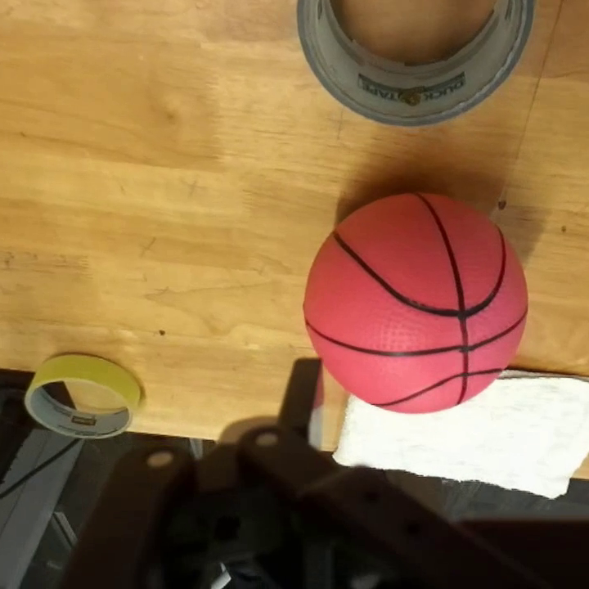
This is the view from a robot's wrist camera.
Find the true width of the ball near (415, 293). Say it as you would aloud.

four inches

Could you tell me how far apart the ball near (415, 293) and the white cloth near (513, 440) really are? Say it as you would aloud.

eleven inches

